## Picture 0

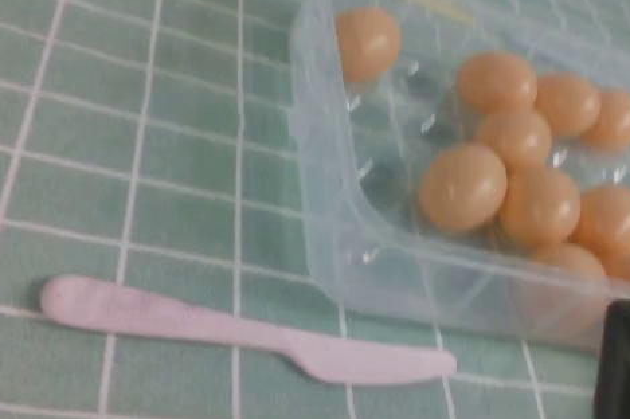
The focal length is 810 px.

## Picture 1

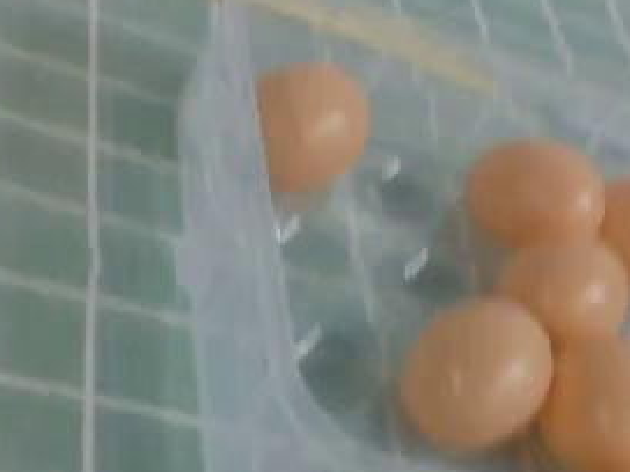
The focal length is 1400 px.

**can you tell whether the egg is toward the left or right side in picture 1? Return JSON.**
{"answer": "right"}

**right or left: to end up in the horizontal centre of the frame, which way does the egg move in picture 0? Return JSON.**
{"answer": "left"}

